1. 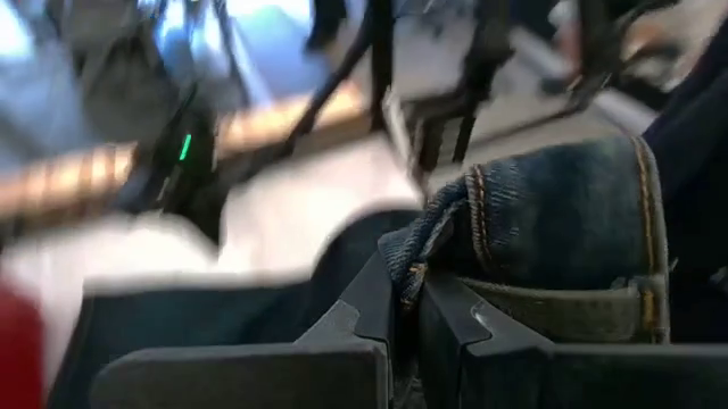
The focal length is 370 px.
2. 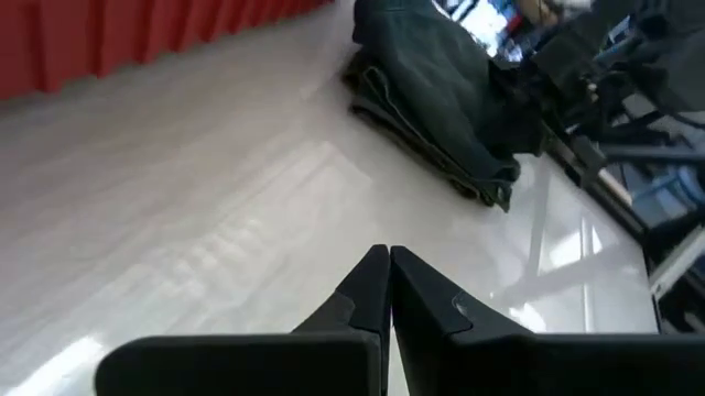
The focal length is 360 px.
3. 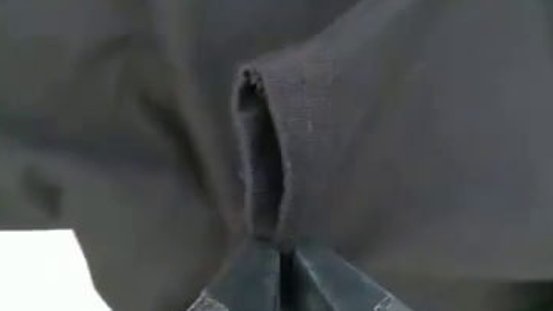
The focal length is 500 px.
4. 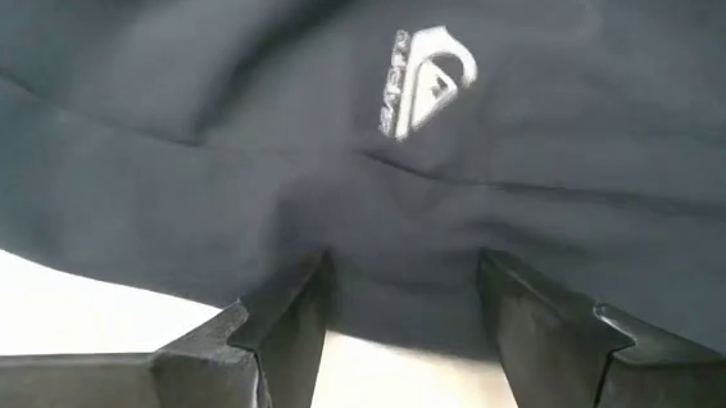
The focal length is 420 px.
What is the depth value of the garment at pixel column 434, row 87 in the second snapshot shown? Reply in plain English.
The garment at pixel column 434, row 87 in the second snapshot shown has a depth from the camera of 386 millimetres.
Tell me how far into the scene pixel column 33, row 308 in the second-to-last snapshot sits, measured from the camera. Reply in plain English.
The camera is separated from pixel column 33, row 308 in the second-to-last snapshot by 247 millimetres.
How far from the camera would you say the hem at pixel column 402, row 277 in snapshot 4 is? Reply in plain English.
The distance between the camera and the hem at pixel column 402, row 277 in snapshot 4 comes out to 115 millimetres.
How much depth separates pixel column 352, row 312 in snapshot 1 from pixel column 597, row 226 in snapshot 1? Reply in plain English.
The extra depth of pixel column 597, row 226 in snapshot 1 over pixel column 352, row 312 in snapshot 1 is 22 millimetres.
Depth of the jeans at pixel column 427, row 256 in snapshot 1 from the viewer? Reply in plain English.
From where the picture was taken, the jeans at pixel column 427, row 256 in snapshot 1 is about 91 millimetres away.
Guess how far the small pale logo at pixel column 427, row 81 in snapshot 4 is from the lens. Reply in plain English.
The z-distance from the camera to the small pale logo at pixel column 427, row 81 in snapshot 4 is 126 millimetres.
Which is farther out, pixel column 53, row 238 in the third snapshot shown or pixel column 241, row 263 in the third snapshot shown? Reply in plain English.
In terms of distance to the camera, between pixel column 53, row 238 in the third snapshot shown and pixel column 241, row 263 in the third snapshot shown the larger belongs to pixel column 53, row 238 in the third snapshot shown.
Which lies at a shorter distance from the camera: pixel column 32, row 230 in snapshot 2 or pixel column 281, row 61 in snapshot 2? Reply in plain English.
Of pixel column 32, row 230 in snapshot 2 and pixel column 281, row 61 in snapshot 2, the shallower in depth is pixel column 32, row 230 in snapshot 2.
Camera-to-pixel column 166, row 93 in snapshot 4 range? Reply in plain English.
The distance from the camera to pixel column 166, row 93 in snapshot 4 is 124 millimetres.
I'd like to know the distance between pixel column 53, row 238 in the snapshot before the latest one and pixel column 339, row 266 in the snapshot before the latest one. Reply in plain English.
The vector from pixel column 53, row 238 in the snapshot before the latest one to pixel column 339, row 266 in the snapshot before the latest one has a length of 197 millimetres.
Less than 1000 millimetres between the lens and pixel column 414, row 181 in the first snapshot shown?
yes
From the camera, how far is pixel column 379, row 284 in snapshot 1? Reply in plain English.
Pixel column 379, row 284 in snapshot 1 sits 83 millimetres from the camera.
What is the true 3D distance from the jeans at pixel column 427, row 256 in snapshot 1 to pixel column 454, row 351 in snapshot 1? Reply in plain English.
The actual distance between the jeans at pixel column 427, row 256 in snapshot 1 and pixel column 454, row 351 in snapshot 1 is close to 32 millimetres.
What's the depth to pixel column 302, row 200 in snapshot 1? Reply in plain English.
The distance between the lens and pixel column 302, row 200 in snapshot 1 is 721 millimetres.
